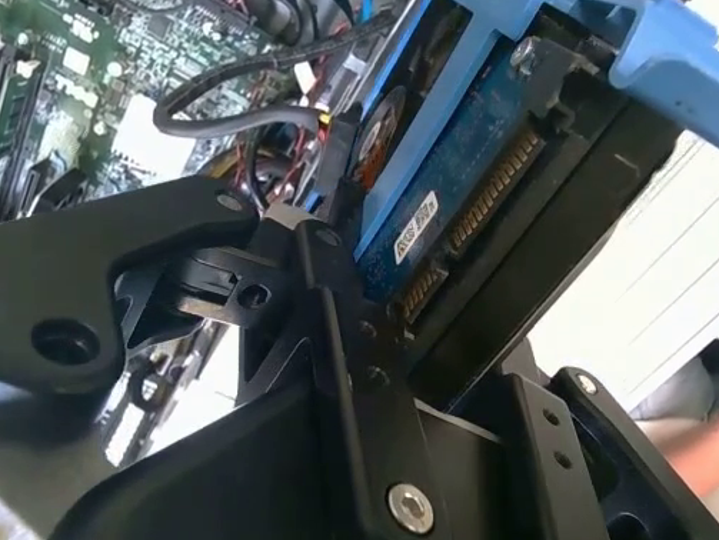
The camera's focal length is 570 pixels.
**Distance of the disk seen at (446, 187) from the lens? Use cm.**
11.0 cm.

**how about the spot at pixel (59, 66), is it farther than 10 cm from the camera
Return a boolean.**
True

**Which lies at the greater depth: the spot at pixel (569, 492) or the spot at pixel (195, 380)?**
The spot at pixel (195, 380).

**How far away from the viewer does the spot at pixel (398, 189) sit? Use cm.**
12.6 cm.

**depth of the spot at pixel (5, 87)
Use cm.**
33.2 cm.

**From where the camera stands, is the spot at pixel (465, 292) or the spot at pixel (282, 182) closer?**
The spot at pixel (465, 292).

